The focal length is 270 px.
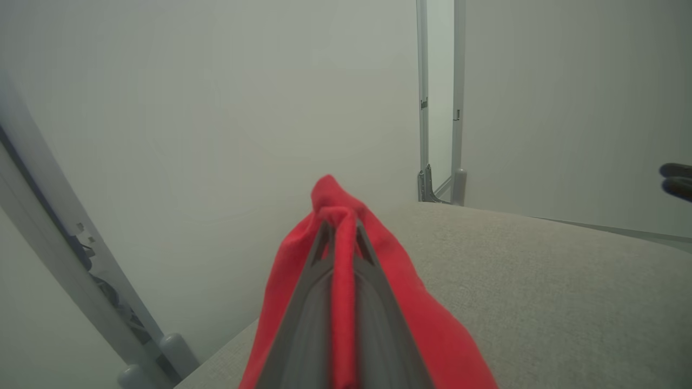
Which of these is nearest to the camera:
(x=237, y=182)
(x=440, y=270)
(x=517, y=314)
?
(x=517, y=314)

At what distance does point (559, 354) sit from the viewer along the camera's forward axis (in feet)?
0.775

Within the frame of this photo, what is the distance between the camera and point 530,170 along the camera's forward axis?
86.0 cm

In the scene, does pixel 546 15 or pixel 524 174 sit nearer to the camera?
pixel 546 15

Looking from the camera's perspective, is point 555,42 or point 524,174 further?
point 524,174

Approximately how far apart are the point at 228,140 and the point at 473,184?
85.7cm

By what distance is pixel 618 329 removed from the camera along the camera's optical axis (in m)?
0.250

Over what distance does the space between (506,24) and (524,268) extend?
73.5cm

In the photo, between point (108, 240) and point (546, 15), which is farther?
point (546, 15)

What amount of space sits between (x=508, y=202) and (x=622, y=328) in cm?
77.5

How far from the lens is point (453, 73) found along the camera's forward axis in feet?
2.831

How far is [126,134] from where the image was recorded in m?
0.399

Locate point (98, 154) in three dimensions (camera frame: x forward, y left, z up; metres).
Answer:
(0.379, 0.368, 0.075)

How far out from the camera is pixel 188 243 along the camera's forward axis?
0.502 m

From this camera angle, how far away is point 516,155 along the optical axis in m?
0.863

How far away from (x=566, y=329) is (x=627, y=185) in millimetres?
774

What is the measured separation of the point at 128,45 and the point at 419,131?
890 millimetres

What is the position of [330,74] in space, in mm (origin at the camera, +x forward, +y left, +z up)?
(659, 39, 328)

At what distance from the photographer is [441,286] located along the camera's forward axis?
1.108ft

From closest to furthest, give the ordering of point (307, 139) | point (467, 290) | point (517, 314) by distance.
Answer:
point (517, 314) < point (467, 290) < point (307, 139)

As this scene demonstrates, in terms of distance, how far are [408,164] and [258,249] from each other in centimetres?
65.8

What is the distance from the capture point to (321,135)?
680 mm

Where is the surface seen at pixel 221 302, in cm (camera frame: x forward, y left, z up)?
(57.9, 27.3, -21.4)
